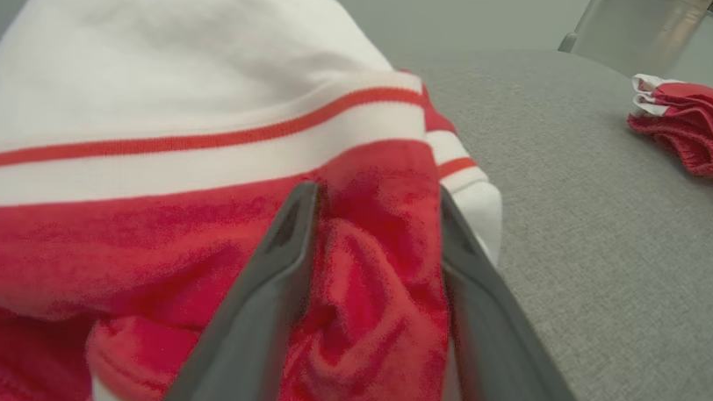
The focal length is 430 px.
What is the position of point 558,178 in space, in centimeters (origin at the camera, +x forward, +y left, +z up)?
(27.4, -12.9, 1.4)

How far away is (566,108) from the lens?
14.52 inches

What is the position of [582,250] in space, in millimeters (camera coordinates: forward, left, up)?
(226, -119, -26)

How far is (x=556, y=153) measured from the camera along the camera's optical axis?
0.300 m

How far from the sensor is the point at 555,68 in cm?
45.1

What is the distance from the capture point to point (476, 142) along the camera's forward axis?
0.280 meters

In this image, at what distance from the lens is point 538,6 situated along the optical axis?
0.888m

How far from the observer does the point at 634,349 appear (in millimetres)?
187

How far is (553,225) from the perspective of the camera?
0.766 ft

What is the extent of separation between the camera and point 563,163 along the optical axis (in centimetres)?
29.0

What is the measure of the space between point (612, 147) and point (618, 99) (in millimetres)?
123

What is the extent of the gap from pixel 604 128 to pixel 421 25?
0.494 meters

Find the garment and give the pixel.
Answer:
(162, 89)

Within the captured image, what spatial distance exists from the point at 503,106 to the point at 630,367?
0.707 feet

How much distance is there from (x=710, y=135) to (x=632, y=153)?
52mm
